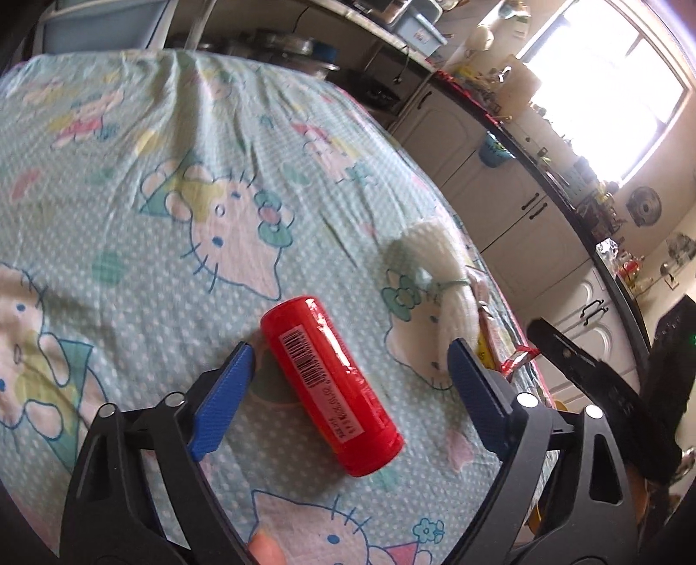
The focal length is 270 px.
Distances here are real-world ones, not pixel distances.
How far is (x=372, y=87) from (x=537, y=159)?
1.130 m

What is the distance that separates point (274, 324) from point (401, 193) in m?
0.225

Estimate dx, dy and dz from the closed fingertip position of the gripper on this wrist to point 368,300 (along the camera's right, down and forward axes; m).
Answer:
(0.015, -0.019, 0.053)

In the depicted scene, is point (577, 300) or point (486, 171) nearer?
point (577, 300)

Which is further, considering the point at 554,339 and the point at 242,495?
the point at 554,339

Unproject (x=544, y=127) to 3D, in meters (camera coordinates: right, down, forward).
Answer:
(1.305, -0.994, 1.208)

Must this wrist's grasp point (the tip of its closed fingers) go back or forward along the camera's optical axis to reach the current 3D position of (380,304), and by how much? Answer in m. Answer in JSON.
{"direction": "forward", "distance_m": 0.057}

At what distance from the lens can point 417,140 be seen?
1.281m

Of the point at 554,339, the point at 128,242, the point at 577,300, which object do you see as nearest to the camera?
the point at 128,242

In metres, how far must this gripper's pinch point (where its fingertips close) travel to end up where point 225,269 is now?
0.080

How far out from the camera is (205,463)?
8.2 cm

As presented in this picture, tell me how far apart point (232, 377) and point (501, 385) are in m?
0.101

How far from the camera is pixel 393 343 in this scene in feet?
0.571

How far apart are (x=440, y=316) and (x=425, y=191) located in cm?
20.4

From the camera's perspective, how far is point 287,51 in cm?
60.3

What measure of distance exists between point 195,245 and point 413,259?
17.7 centimetres

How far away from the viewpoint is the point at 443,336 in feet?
0.587

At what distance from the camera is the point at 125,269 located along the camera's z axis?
0.105m

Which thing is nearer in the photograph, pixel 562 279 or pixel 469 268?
pixel 469 268

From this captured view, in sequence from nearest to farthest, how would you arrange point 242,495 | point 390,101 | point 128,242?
point 242,495, point 128,242, point 390,101

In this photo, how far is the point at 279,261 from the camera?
16.3 cm

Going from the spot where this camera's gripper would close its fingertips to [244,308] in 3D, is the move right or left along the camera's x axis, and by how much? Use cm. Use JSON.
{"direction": "left", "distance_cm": 5.5}

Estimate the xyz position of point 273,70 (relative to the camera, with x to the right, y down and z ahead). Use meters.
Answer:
(-0.134, -0.373, 0.365)

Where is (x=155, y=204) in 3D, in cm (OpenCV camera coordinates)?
(-12.2, -4.6, 13.4)

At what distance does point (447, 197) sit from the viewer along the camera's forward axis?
133.2 cm

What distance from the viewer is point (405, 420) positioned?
0.477ft

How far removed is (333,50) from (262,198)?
1004 mm
